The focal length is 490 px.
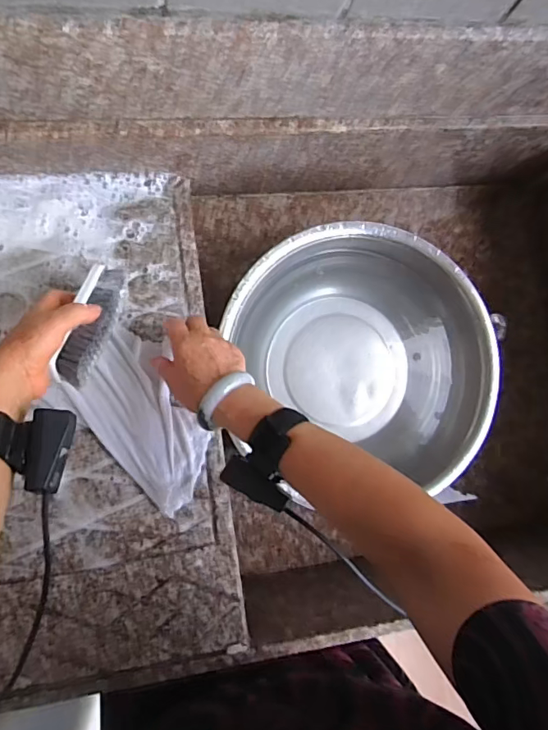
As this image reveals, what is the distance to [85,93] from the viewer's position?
1.498ft

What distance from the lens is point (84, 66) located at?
1.382 ft

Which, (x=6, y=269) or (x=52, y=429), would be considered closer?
(x=52, y=429)

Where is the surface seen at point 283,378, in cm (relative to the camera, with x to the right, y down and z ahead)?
(1.4, 2.0, 71.0)

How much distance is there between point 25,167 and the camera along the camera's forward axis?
58.0cm

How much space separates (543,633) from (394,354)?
0.457 m

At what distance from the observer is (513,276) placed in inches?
31.78

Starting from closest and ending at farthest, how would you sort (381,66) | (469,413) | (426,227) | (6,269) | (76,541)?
1. (381,66)
2. (76,541)
3. (6,269)
4. (469,413)
5. (426,227)

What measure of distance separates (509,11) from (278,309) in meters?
0.396

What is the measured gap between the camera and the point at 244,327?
0.655 meters

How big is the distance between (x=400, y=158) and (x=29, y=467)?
577 millimetres

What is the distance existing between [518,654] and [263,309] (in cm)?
48.1

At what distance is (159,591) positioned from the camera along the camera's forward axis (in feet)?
1.699

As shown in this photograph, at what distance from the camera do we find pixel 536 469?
0.762 metres

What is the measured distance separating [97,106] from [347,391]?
469mm

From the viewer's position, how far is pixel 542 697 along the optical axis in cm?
25.5

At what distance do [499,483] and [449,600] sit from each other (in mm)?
490

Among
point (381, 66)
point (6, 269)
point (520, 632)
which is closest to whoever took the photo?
point (520, 632)

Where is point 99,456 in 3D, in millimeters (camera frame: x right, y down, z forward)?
(-193, 101, 543)

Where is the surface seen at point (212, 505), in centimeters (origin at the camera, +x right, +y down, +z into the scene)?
(-6.8, 15.7, 54.8)

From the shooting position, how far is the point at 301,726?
12.11 inches

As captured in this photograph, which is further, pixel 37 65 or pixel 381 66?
pixel 381 66

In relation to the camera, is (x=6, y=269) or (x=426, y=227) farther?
(x=426, y=227)
